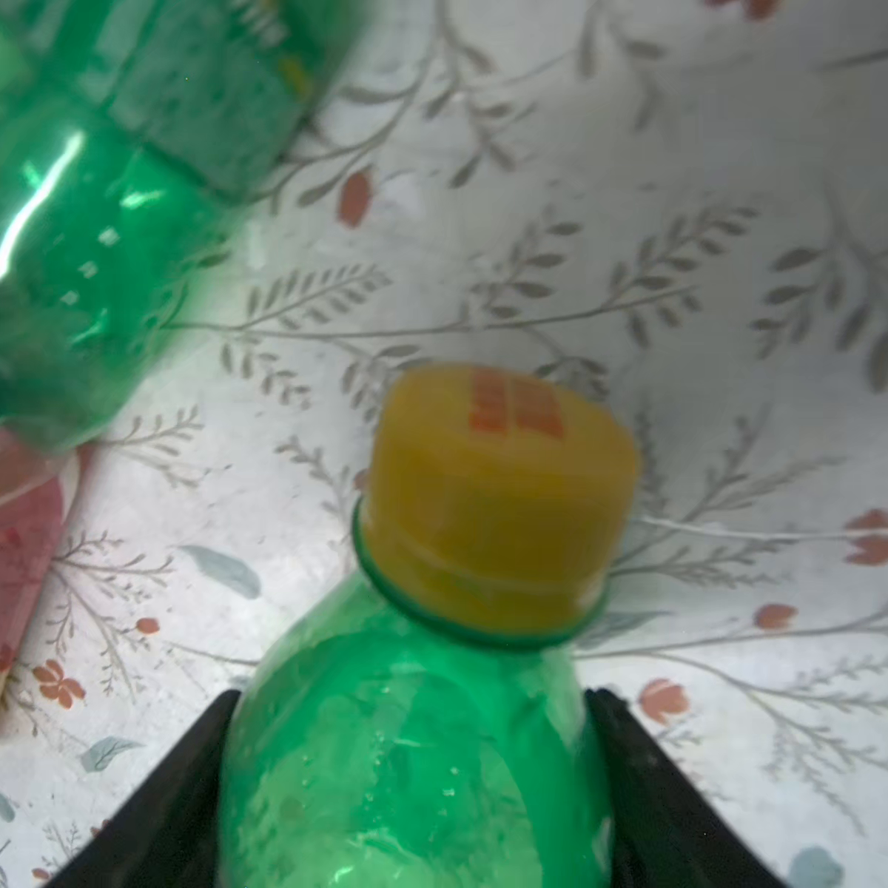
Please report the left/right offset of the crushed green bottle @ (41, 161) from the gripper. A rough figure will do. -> 5 cm left
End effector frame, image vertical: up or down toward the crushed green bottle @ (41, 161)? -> up
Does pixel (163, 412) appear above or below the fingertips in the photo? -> above
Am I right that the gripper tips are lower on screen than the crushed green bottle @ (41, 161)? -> yes
